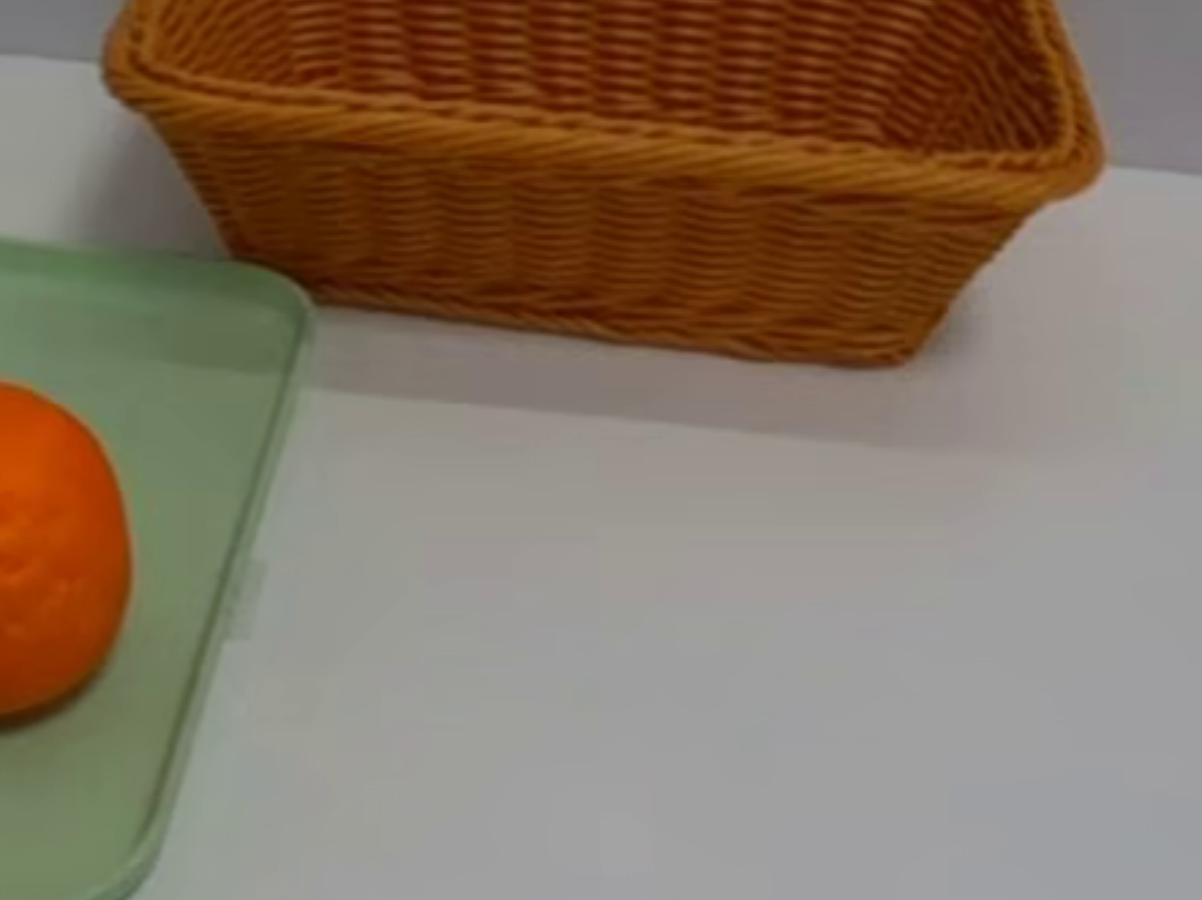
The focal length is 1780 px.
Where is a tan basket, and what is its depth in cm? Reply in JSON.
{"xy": [541, 195], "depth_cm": 51.6}
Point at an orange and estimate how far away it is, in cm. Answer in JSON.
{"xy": [20, 590], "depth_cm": 38.3}
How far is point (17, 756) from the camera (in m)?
0.41
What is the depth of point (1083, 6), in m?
0.65
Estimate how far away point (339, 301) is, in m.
0.57
